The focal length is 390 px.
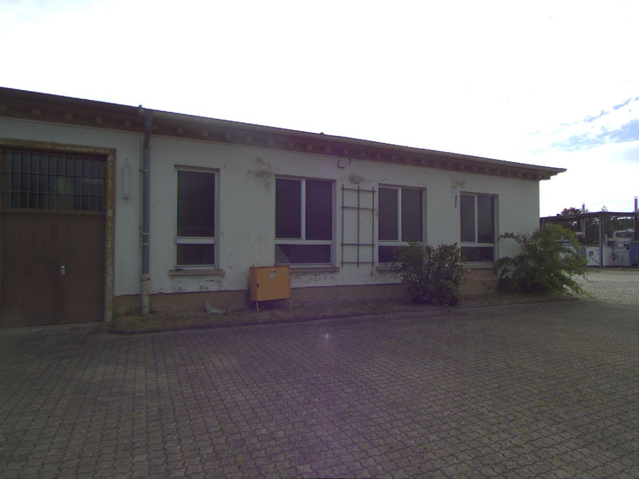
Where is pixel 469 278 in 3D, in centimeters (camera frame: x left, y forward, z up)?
(-473, 1219, -118)

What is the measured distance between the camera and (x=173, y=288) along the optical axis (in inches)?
340

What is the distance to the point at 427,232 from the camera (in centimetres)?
1149

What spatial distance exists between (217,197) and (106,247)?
2442 mm

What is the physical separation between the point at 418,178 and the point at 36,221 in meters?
9.20

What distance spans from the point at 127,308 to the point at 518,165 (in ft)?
38.6

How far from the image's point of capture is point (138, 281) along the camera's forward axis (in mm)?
8356

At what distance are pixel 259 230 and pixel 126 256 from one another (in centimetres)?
286

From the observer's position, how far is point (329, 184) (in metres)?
10.4

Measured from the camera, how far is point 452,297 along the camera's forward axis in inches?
387

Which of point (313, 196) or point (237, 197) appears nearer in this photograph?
point (237, 197)

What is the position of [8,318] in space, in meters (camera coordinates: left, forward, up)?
(5.80, 7.58, -1.42)

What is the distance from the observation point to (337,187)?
10314 millimetres

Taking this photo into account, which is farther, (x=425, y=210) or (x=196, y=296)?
(x=425, y=210)

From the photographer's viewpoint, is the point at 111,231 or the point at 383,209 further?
the point at 383,209

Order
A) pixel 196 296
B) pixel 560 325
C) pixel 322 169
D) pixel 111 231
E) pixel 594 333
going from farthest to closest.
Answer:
pixel 322 169
pixel 196 296
pixel 111 231
pixel 560 325
pixel 594 333

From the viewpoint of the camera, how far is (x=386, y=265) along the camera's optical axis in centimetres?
1072

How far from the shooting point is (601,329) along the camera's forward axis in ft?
23.3

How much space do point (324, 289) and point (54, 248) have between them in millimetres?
5822

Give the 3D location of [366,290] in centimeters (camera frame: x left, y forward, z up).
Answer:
(-127, 1060, -133)

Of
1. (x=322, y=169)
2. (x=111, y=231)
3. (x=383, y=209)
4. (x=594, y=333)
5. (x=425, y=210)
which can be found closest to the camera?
(x=594, y=333)

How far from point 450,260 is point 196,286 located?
6.25 m

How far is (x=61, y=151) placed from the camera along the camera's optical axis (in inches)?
311
